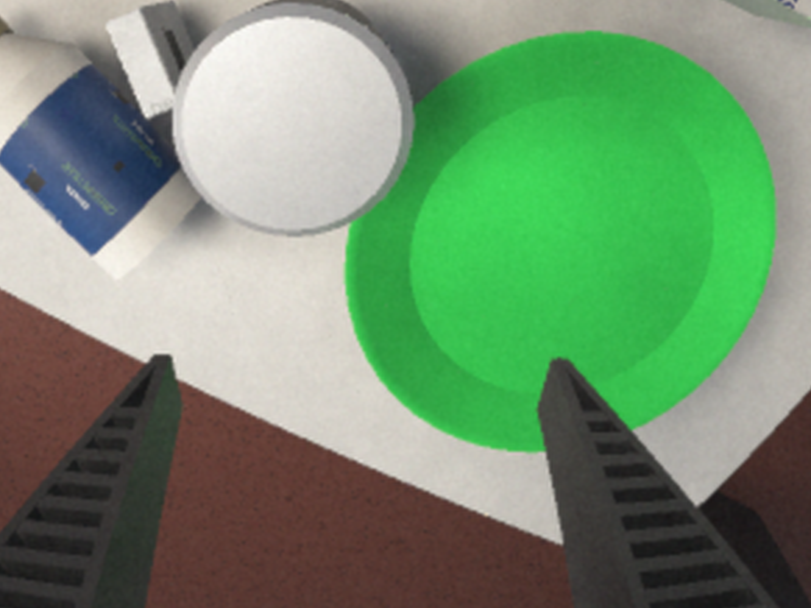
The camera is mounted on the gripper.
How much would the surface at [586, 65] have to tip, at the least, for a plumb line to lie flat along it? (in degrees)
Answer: 64 degrees
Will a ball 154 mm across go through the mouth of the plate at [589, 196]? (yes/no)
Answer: yes
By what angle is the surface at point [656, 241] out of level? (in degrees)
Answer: 0 degrees
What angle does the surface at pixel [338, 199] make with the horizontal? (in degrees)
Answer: 1 degree
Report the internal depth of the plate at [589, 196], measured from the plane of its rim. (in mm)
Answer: 14 mm
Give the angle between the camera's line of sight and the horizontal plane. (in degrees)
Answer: 61 degrees
